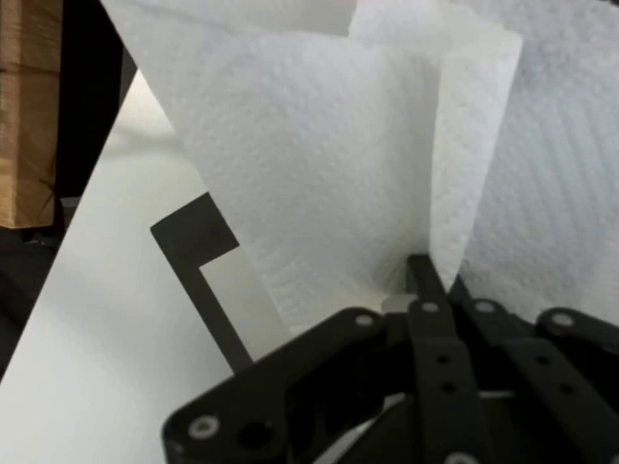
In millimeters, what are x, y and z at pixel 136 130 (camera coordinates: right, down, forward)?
(-97, -57, 275)

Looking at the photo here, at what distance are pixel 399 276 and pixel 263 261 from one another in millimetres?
51

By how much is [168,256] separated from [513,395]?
0.489ft

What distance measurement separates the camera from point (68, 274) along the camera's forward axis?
1.025ft

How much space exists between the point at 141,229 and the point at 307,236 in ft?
0.486

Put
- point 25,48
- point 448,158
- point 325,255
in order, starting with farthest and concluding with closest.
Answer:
point 25,48
point 325,255
point 448,158

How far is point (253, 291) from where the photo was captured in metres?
0.196

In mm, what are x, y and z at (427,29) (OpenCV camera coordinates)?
(37, -64, 148)

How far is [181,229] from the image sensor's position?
195 millimetres

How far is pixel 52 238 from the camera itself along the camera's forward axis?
0.377m

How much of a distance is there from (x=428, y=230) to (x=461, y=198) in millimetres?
19

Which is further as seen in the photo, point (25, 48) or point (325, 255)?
point (25, 48)

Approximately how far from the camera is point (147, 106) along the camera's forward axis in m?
0.270

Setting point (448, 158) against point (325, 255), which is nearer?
point (448, 158)

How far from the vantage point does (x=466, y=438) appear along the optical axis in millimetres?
72

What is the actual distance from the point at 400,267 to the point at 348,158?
0.043 metres

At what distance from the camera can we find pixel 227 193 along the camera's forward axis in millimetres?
172

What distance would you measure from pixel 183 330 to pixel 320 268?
139 mm

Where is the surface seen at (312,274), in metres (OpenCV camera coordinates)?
(0.001, 0.016, 0.176)

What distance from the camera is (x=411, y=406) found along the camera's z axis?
90mm

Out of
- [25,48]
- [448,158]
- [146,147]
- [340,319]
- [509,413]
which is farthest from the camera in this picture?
[25,48]

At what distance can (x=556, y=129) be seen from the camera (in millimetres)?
154
